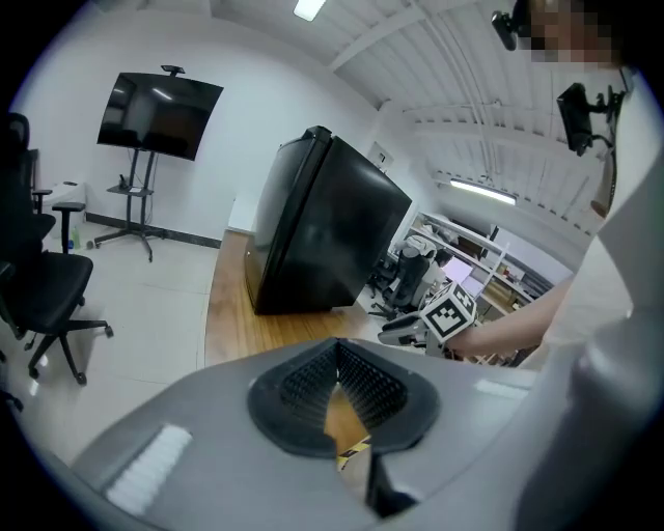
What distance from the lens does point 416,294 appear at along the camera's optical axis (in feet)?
5.31

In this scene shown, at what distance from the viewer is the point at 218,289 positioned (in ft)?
1.33

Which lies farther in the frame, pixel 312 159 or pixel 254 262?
pixel 254 262

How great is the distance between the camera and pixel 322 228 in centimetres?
36.8

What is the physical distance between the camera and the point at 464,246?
3430 mm

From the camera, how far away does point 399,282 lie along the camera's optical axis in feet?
5.70

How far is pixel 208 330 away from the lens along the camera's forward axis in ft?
0.95

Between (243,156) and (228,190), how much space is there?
408 millimetres

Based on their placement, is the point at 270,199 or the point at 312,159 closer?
the point at 312,159

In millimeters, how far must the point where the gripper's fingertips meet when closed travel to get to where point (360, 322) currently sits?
533

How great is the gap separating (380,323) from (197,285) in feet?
6.98

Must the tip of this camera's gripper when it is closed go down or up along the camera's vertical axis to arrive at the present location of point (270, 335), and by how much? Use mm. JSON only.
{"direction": "down", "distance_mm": 135}

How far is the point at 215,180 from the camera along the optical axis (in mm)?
1343

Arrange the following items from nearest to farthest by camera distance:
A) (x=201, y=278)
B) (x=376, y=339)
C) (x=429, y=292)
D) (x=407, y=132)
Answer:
(x=376, y=339) < (x=201, y=278) < (x=429, y=292) < (x=407, y=132)

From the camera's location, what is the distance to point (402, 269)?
70.55 inches

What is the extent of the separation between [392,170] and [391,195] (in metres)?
2.40

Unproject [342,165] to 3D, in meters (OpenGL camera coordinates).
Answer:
(0.020, 0.211, -0.305)

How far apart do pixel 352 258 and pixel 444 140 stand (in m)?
3.00

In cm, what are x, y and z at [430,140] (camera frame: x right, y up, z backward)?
(168.0, 214.4, -205.4)

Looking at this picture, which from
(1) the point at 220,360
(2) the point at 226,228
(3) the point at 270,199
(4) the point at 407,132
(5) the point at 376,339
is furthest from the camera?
(4) the point at 407,132

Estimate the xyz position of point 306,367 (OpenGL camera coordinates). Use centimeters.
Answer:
(-1.4, -5.6, -7.5)

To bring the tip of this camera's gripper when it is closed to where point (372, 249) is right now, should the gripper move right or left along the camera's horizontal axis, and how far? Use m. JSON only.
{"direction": "right", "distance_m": 0.120}

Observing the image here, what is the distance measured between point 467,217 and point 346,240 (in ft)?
14.93

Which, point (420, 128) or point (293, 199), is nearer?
point (293, 199)

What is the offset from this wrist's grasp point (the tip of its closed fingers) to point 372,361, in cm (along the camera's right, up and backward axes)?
(1.4, -0.1, 3.4)

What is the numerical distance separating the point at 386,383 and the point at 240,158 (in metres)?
2.03

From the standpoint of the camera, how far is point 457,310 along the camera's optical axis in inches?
8.05
